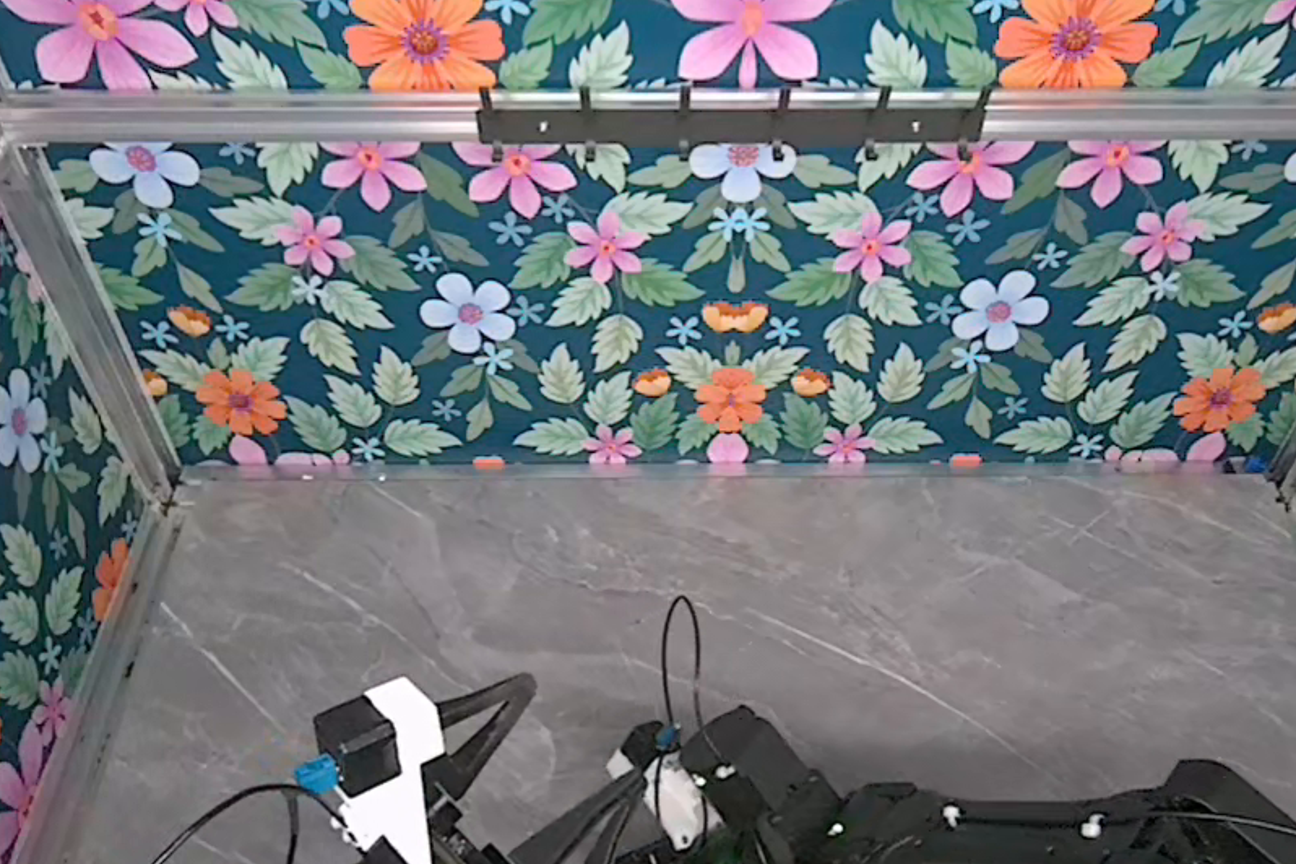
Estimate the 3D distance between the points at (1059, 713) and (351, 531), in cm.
69.7
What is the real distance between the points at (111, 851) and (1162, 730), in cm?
89.1
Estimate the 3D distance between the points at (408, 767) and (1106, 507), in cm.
89.9
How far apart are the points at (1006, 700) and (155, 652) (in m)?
0.778
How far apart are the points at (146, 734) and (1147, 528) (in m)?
0.965
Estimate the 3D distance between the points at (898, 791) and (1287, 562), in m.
0.646
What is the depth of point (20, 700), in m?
1.029
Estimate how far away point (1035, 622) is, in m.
1.110
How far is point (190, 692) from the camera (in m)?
1.075
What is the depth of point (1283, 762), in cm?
101.9
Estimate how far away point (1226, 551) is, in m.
1.171
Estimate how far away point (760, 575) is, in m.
1.148
